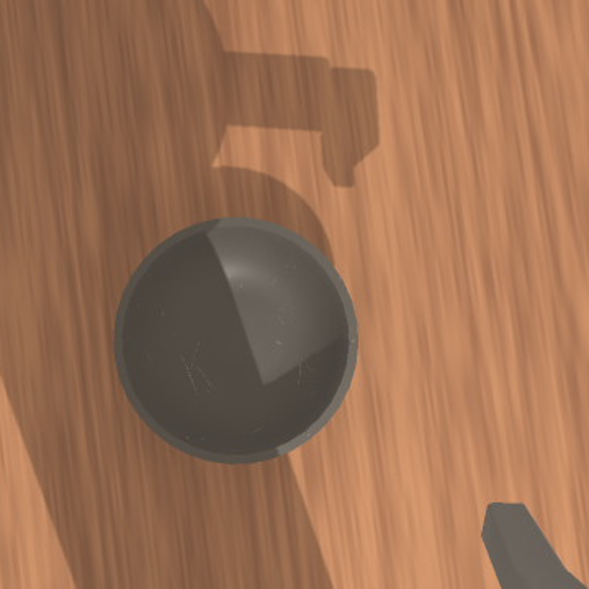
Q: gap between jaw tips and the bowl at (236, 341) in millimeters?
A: Around 107 millimetres, I'd say.
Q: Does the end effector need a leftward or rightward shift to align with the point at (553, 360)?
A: Should be right.
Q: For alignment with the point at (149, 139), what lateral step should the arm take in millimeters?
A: Approximately 36 millimetres left.
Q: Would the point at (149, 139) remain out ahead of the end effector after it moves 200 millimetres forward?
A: No.
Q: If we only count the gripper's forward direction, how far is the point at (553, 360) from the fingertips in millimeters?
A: Close to 99 millimetres.
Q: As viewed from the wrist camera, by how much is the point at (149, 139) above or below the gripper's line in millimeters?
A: Roughly 44 millimetres up.
